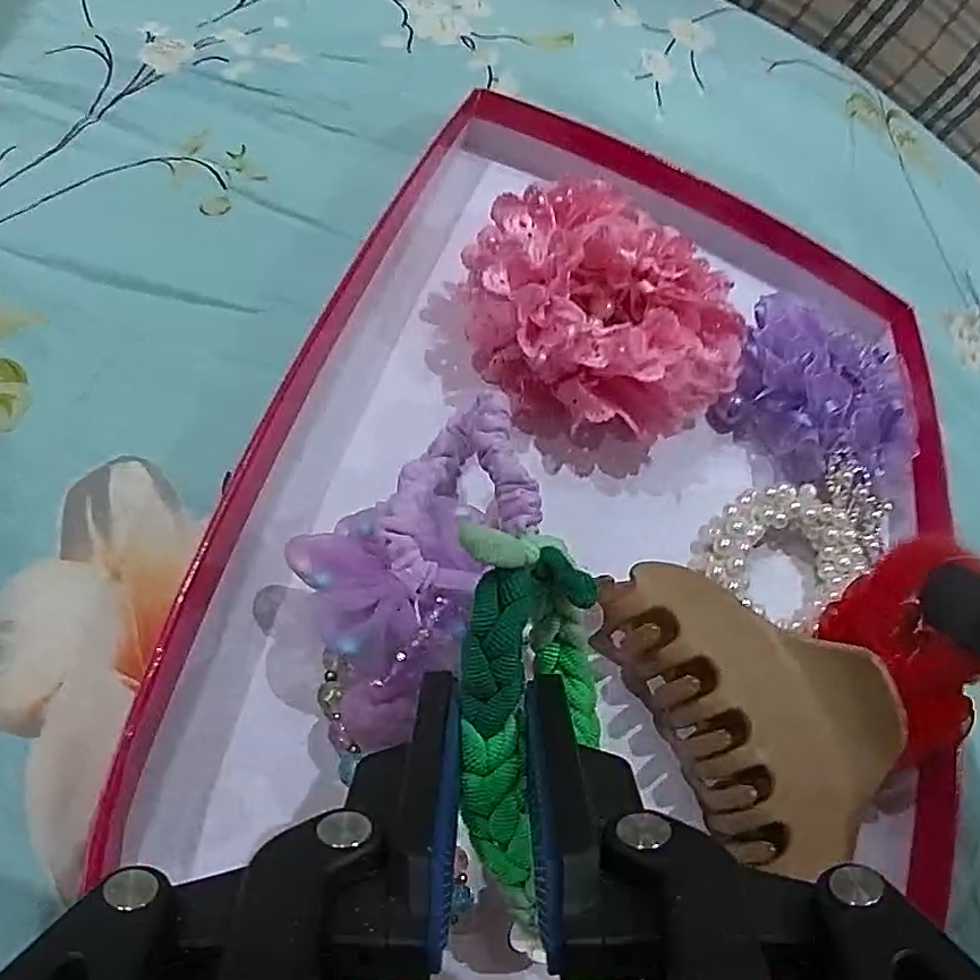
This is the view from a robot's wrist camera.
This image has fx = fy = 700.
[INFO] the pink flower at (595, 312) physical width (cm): 8
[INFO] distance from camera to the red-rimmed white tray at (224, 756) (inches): 6
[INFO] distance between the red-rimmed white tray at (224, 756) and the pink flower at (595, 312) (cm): 15
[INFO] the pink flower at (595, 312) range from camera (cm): 19
